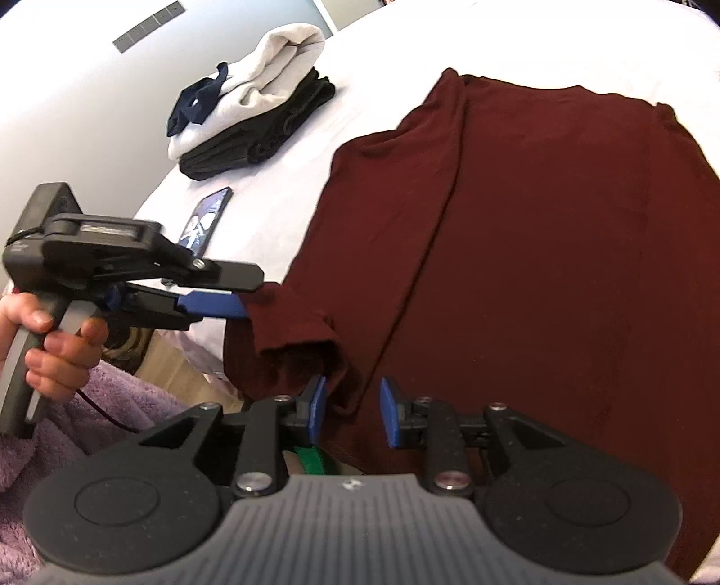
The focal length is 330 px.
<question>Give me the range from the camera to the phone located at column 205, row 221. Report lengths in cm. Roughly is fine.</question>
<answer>42 cm</answer>
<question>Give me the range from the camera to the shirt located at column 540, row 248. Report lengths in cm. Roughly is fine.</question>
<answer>20 cm</answer>
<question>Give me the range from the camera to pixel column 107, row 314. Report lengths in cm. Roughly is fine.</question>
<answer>19 cm</answer>
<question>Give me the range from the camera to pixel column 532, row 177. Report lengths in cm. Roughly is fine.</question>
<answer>23 cm</answer>
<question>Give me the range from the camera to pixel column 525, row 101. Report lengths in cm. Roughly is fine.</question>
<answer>28 cm</answer>
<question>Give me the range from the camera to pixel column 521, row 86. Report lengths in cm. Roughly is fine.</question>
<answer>30 cm</answer>
